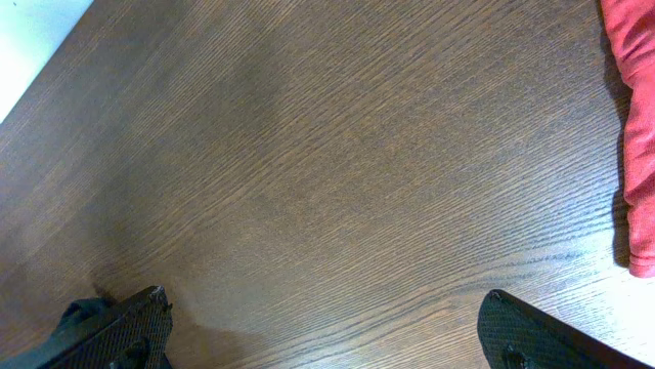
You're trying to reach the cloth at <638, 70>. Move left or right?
right
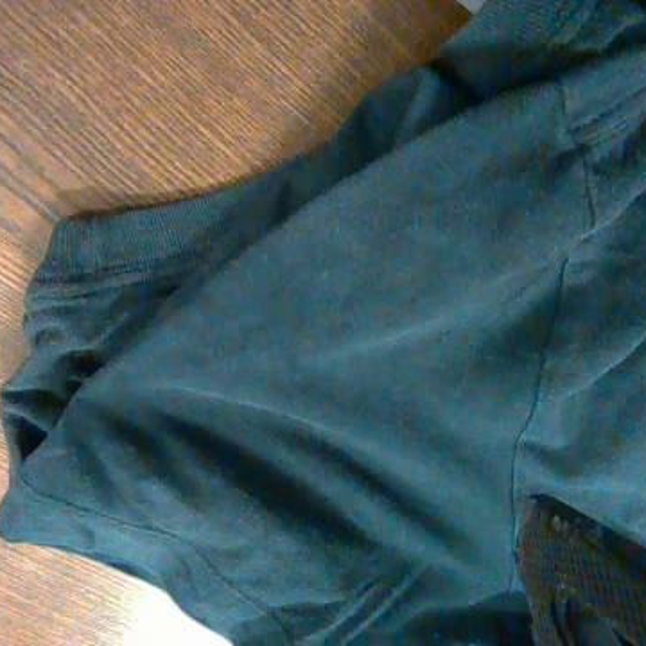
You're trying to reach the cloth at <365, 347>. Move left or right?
right
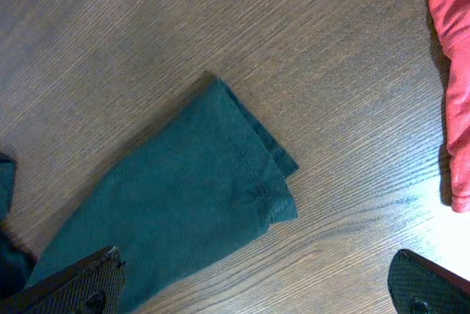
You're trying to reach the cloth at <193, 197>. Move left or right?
left
